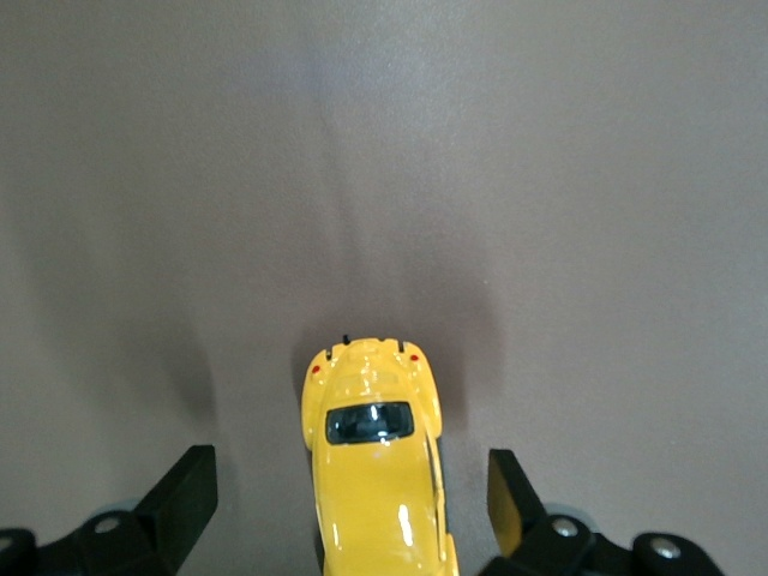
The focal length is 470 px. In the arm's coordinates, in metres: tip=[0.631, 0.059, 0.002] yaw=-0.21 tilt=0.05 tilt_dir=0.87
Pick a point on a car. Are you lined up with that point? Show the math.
Car: pixel (378, 469)
Where the gripper would land: (356, 458)
Offset right in the picture ≈ 0.008 m
Offset up in the picture ≈ 0.007 m (as if seen from straight overhead; perspective puts the point's pixel below the landing spot)
Picture right, in the arm's axes = (cos(yaw), sin(yaw)) = (cos(-0.21), sin(-0.21)) = (0.978, -0.208)
Picture up, in the arm's axes = (-sin(yaw), cos(yaw)) = (0.208, 0.978)
Move = offset right × picture right + offset up × picture up = 0.008 × (0.978, -0.208) + 0.007 × (0.208, 0.978) = (0.009, 0.005) m
New position = tip + move = (0.631, 0.059) + (0.009, 0.005) = (0.640, 0.064) m
Length of the move = √(0.009² + 0.005²) = 0.010 m
Lined up (within 0.02 m)? 0.010 < 0.02, so yes
